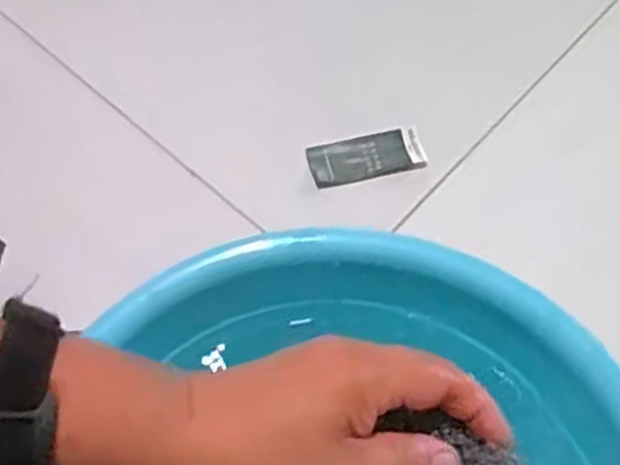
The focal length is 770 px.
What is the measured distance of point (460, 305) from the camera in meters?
0.563

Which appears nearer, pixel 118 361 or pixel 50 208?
pixel 118 361

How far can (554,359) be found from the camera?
537 mm

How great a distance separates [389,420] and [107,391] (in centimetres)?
12.5

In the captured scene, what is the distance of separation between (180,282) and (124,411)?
281 mm

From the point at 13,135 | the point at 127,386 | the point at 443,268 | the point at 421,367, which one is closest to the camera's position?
the point at 127,386

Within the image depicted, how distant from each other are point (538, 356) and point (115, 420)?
34.5cm

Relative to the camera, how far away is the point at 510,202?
2.637ft

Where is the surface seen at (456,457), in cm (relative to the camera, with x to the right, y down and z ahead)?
(6.4, 9.9, 34.0)

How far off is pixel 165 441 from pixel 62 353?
0.052 m

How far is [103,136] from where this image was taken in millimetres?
1645

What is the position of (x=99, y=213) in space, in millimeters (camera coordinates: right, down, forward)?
(-481, -44, 1744)

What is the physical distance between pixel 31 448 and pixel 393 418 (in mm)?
153

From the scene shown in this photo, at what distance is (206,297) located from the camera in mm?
569

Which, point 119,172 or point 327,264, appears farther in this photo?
point 119,172

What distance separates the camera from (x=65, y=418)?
28.3 cm

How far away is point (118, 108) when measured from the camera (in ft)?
5.197

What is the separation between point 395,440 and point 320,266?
24.5cm

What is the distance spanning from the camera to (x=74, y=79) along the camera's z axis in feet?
5.073

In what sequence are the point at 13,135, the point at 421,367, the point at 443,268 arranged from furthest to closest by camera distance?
the point at 13,135 > the point at 443,268 > the point at 421,367

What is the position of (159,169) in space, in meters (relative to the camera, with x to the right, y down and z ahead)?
(-0.339, -0.141, 1.721)

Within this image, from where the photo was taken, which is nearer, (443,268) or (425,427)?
(425,427)

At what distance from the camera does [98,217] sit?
1.751 metres
